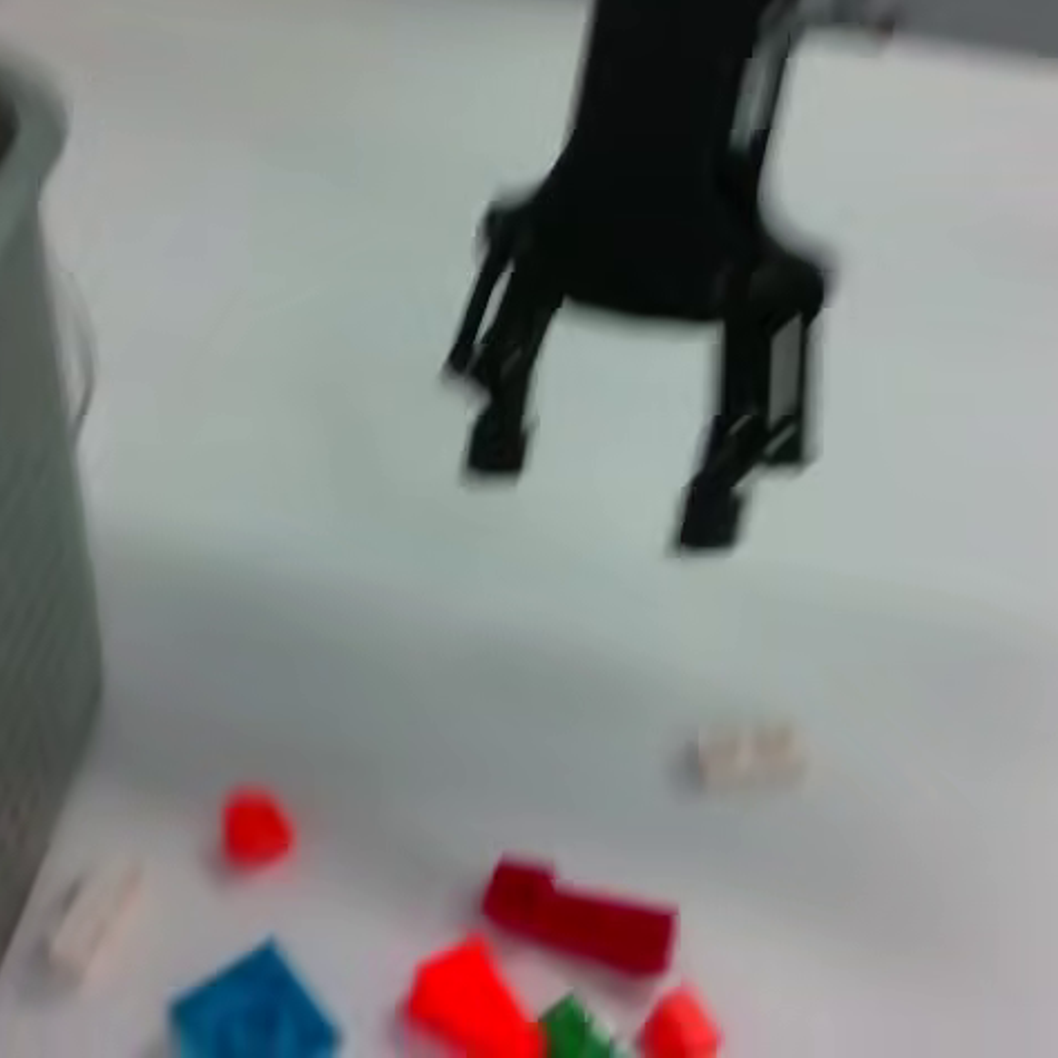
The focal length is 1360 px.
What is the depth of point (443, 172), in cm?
63.5
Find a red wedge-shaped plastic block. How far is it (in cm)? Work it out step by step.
Pixel: (621, 934)
Opposite edges: (487, 886), (673, 949)
Apparent span = sqrt((673 - 487)^2 + (949 - 886)^2) = 196 px
Actual span ≈ 5.0 cm
Distance = focal length * actual span / apparent span = 1360 * 5.0 / 196 = 34.7 cm
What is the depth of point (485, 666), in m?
0.429
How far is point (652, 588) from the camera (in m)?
0.457
